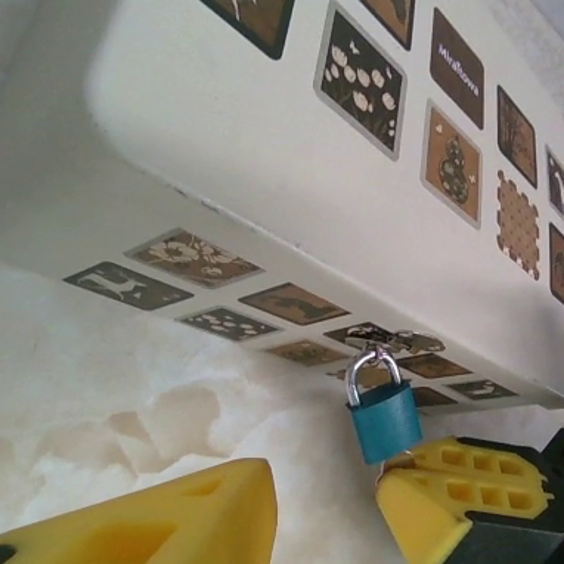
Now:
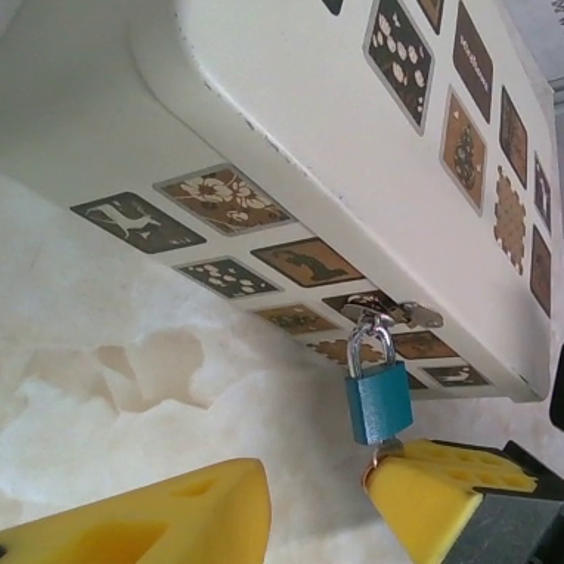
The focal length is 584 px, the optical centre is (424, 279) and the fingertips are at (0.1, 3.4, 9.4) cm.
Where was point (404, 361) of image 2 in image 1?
[417, 383]
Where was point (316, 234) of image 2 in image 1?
[287, 280]
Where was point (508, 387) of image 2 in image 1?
[537, 396]
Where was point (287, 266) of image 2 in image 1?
[277, 309]
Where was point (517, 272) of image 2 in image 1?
[532, 278]
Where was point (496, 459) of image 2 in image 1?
[520, 466]
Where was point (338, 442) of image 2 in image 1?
[362, 467]
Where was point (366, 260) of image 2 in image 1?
[344, 298]
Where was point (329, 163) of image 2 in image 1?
[281, 214]
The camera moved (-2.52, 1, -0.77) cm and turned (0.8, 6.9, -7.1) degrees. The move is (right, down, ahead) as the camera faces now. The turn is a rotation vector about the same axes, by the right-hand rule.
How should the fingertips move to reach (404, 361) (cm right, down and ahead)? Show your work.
Match in image 1: (417, 383)
Lens distortion: small
Without the rotation = (417, 383) rotated by (-0.8, -6.9, 7.1) degrees = (333, 386)
Disparity in x = 333 − 404 = -71 px
Pixels from centre = 333 − 424 = -91 px
Depth = (focal length × move right − pixels from centre × move ahead) ÷ disparity = (584 × (-2.52) − (-91) × (-0.77)) ÷ (-71) = (-1471.68 − 70.07) ÷ (-71) = -1541.75 ÷ (-71) = 21.7 cm
Right of the camera = (x − centre x) × depth ÷ focal length = (404 − 424) × 21.7 ÷ 584 = -0.7 cm
Down from the camera = (y − centre y) × depth ÷ focal length = (361 − 279) × 21.7 ÷ 584 = 3.0 cm
Offset = (right, down, depth) − fingertips = (-0.7, 3.0, 21.7) − (0.1, 3.4, 9.4) = (-0.8, -0.4, 12.3) cm
Would closing now pinch that exact spot? no
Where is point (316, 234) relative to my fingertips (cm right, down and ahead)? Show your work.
Match in image 1: (287, 280)
Lens distortion: small
Without the rotation = (287, 280) rotated by (-0.8, -6.9, 7.1) degrees = (211, 266)
Disparity in x = 211 − 316 = -105 px
Pixels from centre = 211 − 424 = -213 px
Depth = (focal length × move right − pixels from centre × move ahead) ÷ disparity = (584 × (-2.52) − (-213) × (-0.77)) ÷ (-105) = (-1471.68 − 164.01) ÷ (-105) = -1635.69 ÷ (-105) = 15.6 cm
Right of the camera = (x − centre x) × depth ÷ focal length = (316 − 424) × 15.6 ÷ 584 = -2.9 cm
Down from the camera = (y − centre y) × depth ÷ focal length = (234 − 279) × 15.6 ÷ 584 = -1.2 cm
Offset = (right, down, depth) − fingertips = (-2.9, -1.2, 15.6) − (0.1, 3.4, 9.4) = (-3.0, -4.6, 6.2) cm
Would closing now pinch that exact spot? no
